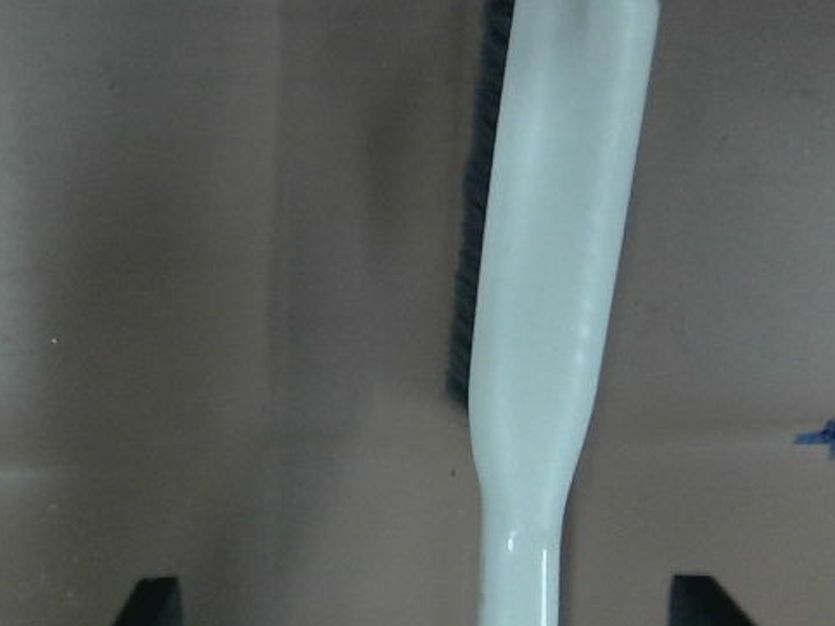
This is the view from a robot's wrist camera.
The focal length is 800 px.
The brush handle seen at (585, 18), left or right of the fingertips, and how much? Round it.
Answer: Right: 4 cm.
how far do I still have to push forward to be even with the brush handle seen at (585, 18)
Round it.
Answer: Roughly 5 cm.
